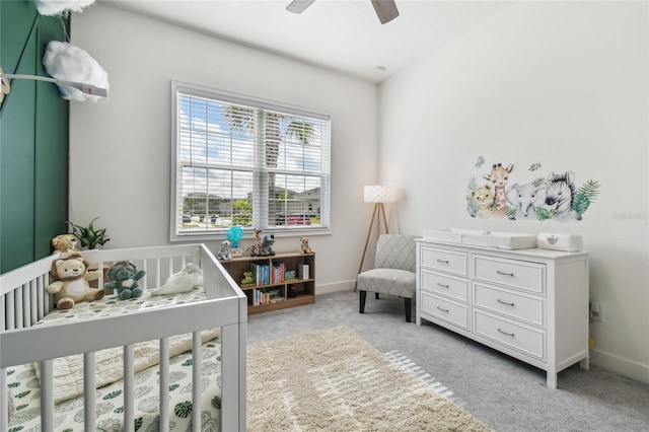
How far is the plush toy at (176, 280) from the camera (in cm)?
183.5
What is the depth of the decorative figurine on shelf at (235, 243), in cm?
286.5
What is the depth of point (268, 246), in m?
2.992
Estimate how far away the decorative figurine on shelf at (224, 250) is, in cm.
278.9
